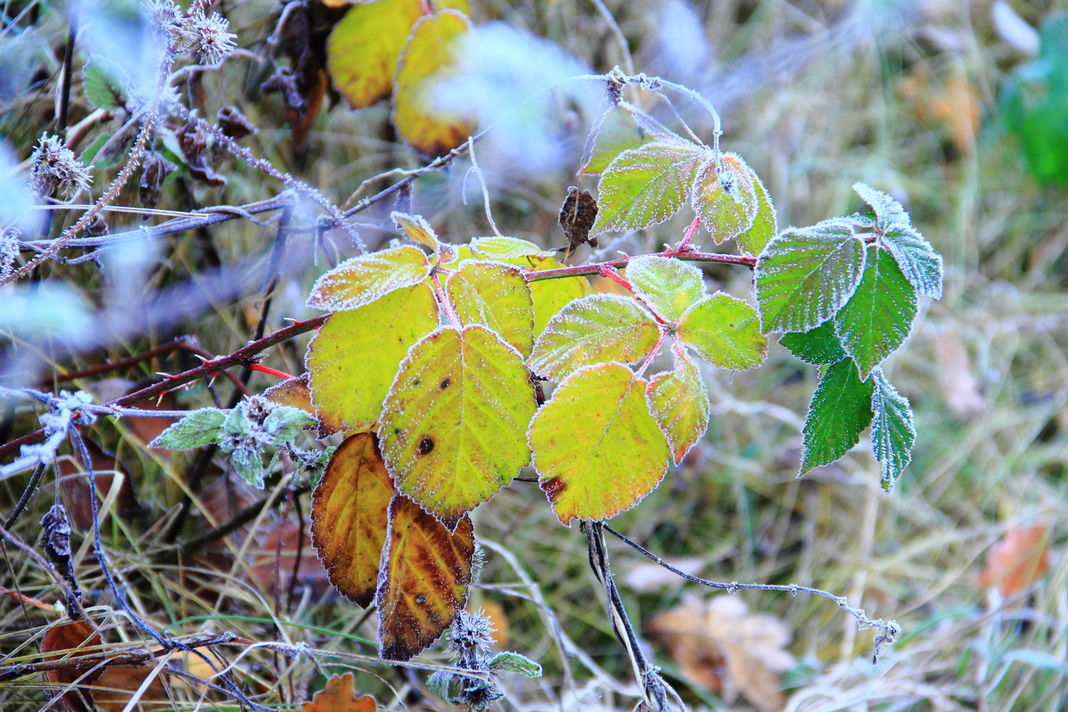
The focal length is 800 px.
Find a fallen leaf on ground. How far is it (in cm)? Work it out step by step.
Pixel: (1017, 560)
Edges: (985, 588), (1047, 529)
Size in pixels = √((1047 − 985)² + (588 − 529)²) = 86 px
True size ≈ 4.5 cm
Depth = focal length × true size ÷ size in pixels = 800 × 4.5 ÷ 86 = 41.9 cm
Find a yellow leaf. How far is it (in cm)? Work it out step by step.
Pixel: (420, 89)
Edges: (425, 155), (435, 13)
Size in pixels = √((435 − 425)² + (155 − 13)²) = 142 px
True size ≈ 5.2 cm
Depth = focal length × true size ÷ size in pixels = 800 × 5.2 ÷ 142 = 29.3 cm
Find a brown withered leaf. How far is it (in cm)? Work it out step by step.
Pixel: (353, 515)
Edges: (348, 599), (356, 434)
Size in pixels = √((356 − 348)² + (599 − 434)²) = 165 px
True size ≈ 4.3 cm
Depth = focal length × true size ÷ size in pixels = 800 × 4.3 ÷ 165 = 20.8 cm
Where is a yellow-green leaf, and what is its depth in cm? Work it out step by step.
Pixel: (457, 420)
Edges: (436, 515), (478, 326)
Size in pixels = √((478 − 436)² + (515 − 326)²) = 194 px
True size ≈ 4.5 cm
Depth = focal length × true size ÷ size in pixels = 800 × 4.5 ÷ 194 = 18.6 cm
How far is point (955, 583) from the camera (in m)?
0.42
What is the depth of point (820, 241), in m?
0.18
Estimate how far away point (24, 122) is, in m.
0.29
